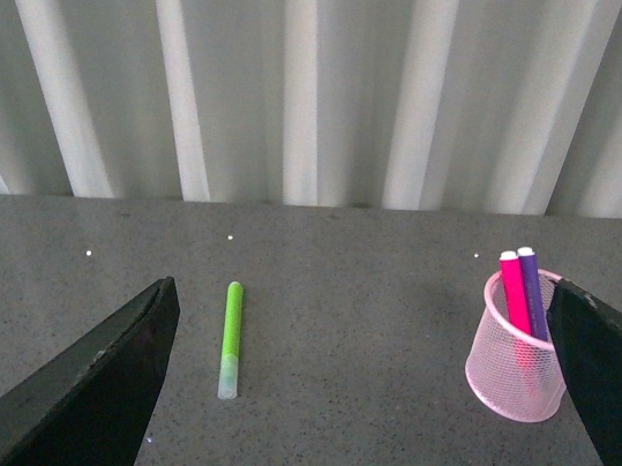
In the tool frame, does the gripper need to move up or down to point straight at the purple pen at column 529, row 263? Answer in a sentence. Shift down.
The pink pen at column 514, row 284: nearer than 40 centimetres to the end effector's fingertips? Yes
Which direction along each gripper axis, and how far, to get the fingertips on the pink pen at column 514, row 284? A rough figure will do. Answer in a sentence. It's 14 centimetres to the right, 16 centimetres down and 20 centimetres forward.
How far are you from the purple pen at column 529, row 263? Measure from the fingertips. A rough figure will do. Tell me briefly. Around 30 centimetres to the purple pen at column 529, row 263.
